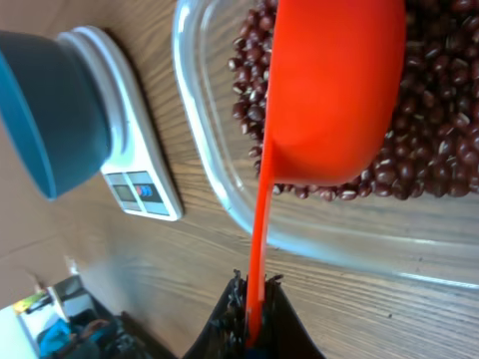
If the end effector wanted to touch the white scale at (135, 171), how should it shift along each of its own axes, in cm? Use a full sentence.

The gripper should go 14.1 cm to the left, 6.9 cm down and 25.4 cm forward.

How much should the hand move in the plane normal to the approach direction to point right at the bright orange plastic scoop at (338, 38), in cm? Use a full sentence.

It's 2.1 cm to the right and 6.9 cm up in the gripper's frame.

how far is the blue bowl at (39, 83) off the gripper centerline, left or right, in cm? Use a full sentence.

The left-right offset of the blue bowl at (39, 83) with respect to the end effector is 18.1 cm to the left.

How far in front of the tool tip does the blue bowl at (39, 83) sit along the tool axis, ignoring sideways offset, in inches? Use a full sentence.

The fingertips would draw even with the blue bowl at (39, 83) after a forward move of 7.7 in.

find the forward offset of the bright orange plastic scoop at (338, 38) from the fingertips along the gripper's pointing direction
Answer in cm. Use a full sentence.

The axial distance from the jaws to the bright orange plastic scoop at (338, 38) is 2.2 cm.

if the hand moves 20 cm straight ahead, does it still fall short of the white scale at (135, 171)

yes

